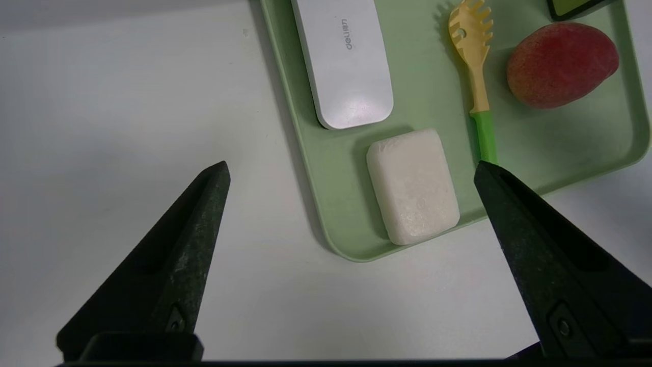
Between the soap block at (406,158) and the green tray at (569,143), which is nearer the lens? soap block
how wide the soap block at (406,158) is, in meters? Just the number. 0.064
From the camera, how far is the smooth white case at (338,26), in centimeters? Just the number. 24.0
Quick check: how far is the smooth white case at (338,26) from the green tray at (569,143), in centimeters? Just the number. 27.4
